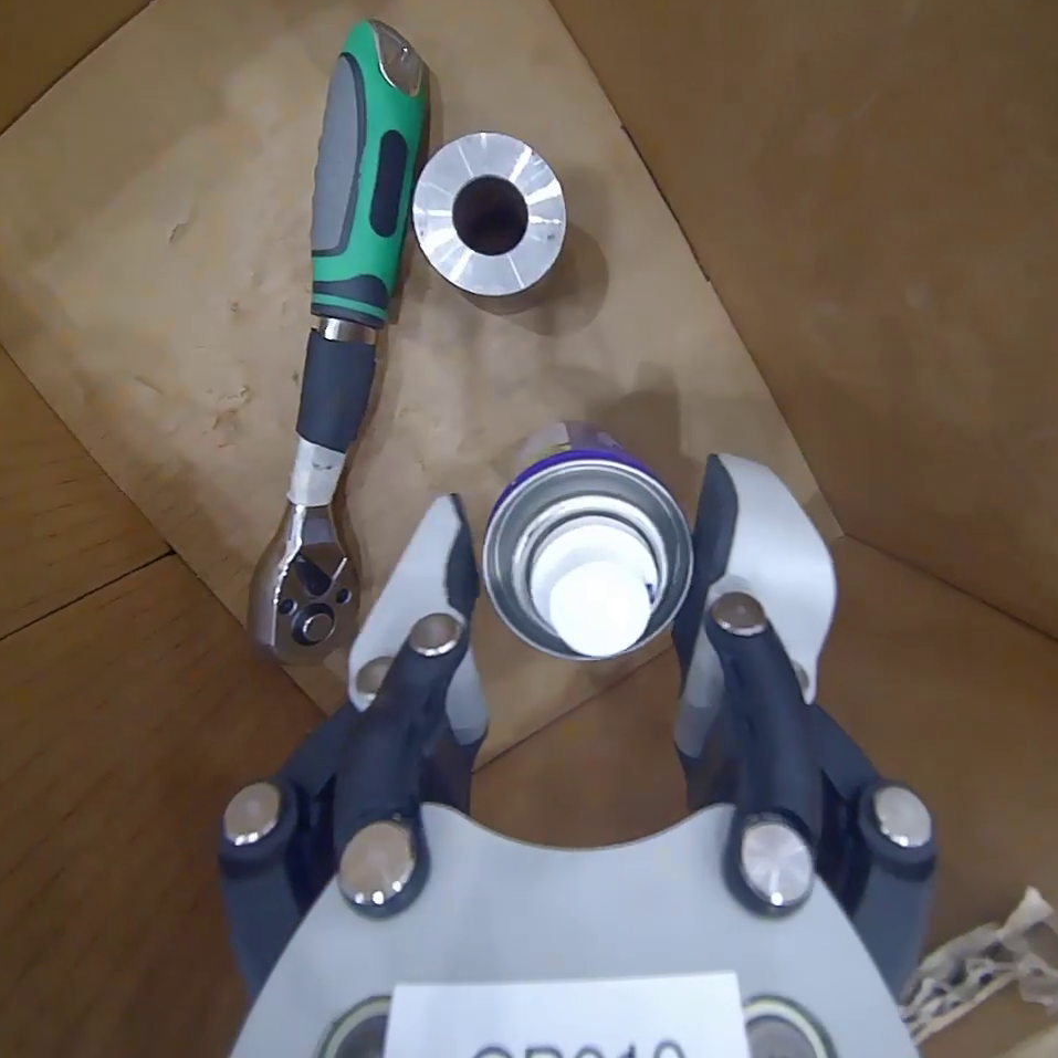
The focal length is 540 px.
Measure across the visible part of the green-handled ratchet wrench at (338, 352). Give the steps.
Real size ≈ 20.3 cm
Edge pixels: (296, 664), (383, 24)
Apparent size = √((383 − 296)² + (664 − 24)²) = 646 px
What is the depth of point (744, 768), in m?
0.069
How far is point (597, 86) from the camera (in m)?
0.174
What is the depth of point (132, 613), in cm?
16.5
